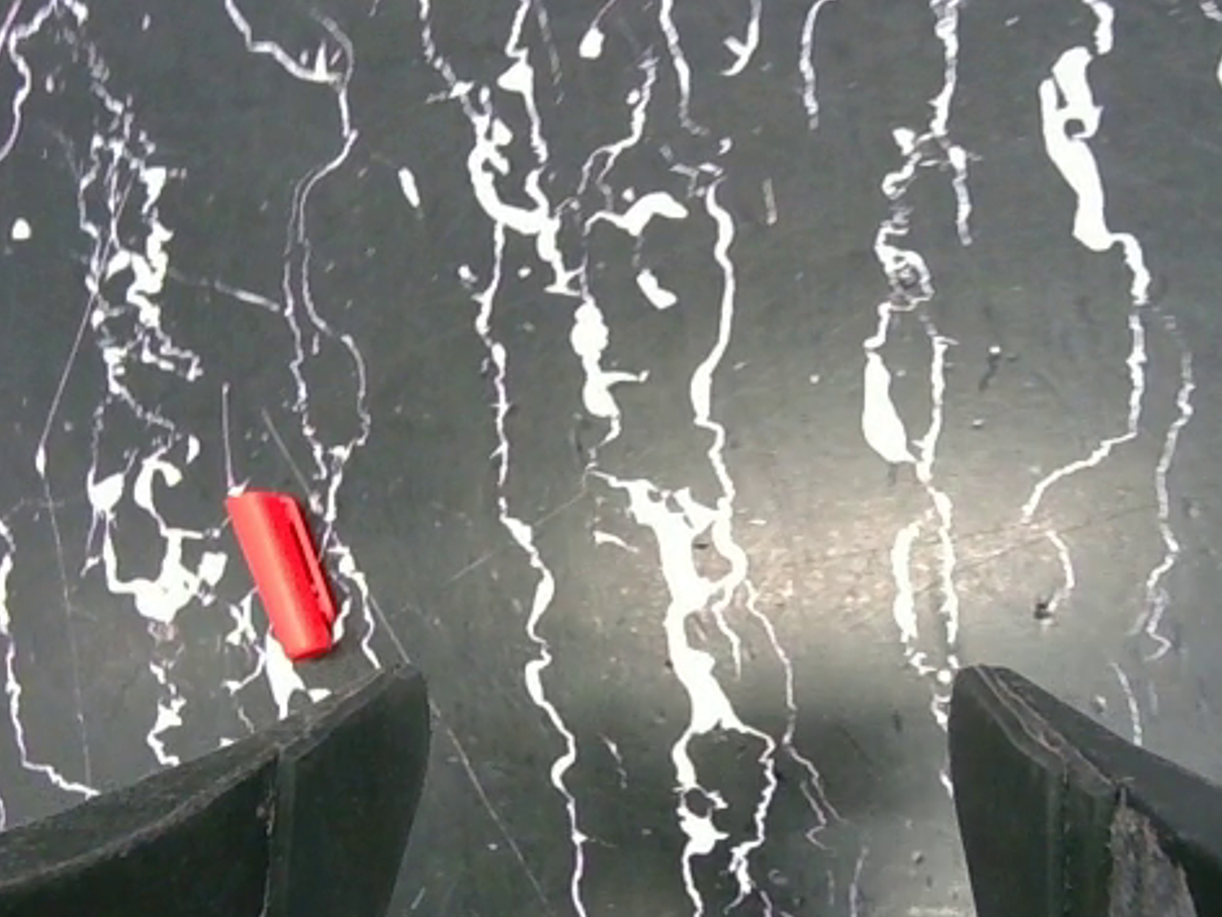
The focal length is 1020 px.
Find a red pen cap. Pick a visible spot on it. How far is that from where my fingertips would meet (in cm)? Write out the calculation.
Where the fingertips would meet: pixel (686, 684), depth: about 14.9 cm
Red pen cap: pixel (270, 527), depth: about 24.0 cm
Ahead = object depth - fingertip depth = 24.0 - 14.9 = 9.1 cm
Right of the fingertips: about -10.4 cm
Down from the fingertips: about -2.7 cm
Total distance = sqrt(ahead^2 + right^2 + down^2) = sqrt(9.1^2 + (-10.4)^2 + (-2.7)^2) = 14.1 cm
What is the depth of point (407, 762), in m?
0.14
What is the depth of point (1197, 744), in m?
0.24
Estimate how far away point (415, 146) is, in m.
0.26
